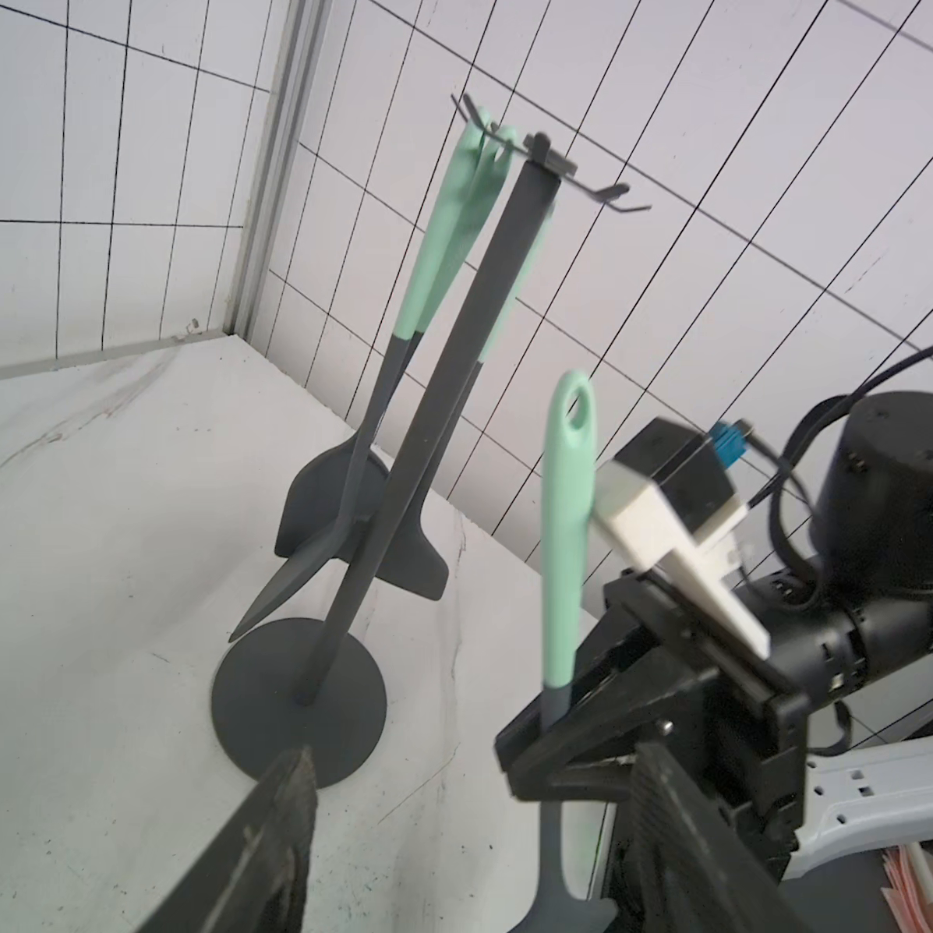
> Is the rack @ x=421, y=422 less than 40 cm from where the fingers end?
Yes.
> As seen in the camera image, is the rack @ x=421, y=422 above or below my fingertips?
Above.
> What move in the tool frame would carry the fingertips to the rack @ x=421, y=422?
Left: 2.4 cm, down: 2.0 cm and forward: 20.7 cm.
